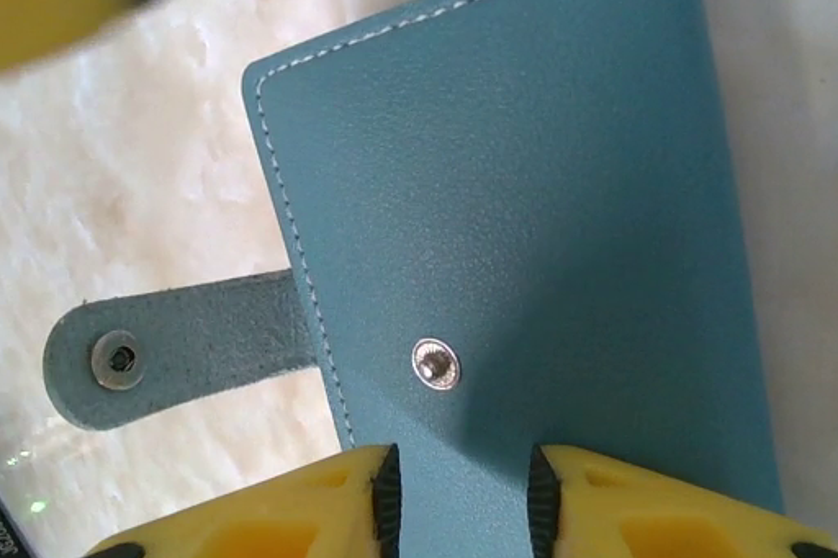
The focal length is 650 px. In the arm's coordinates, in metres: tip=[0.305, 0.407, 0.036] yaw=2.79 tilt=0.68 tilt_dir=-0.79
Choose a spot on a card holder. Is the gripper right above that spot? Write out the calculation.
Card holder: pixel (547, 161)
Where the gripper would land: (481, 466)
Gap right in the image ≈ 0.011 m
Gap up in the image ≈ 0.046 m
Image right, in the arm's axes = (cos(yaw), sin(yaw)) = (cos(2.79), sin(2.79)) = (-0.939, 0.344)
Image up, in the arm's axes = (-sin(yaw), cos(yaw)) = (-0.344, -0.939)
Move = gap right × image right + gap up × image up = 0.011 × (-0.939, 0.344) + 0.046 × (-0.344, -0.939) = (-0.026, -0.039) m
Target = tip + move = (0.305, 0.407) + (-0.026, -0.039) = (0.279, 0.368) m
Length of the move = √((-0.026)² + (-0.039)²) = 0.047 m
Lined up (within 0.02 m)? 0.047 ≥ 0.02, so no
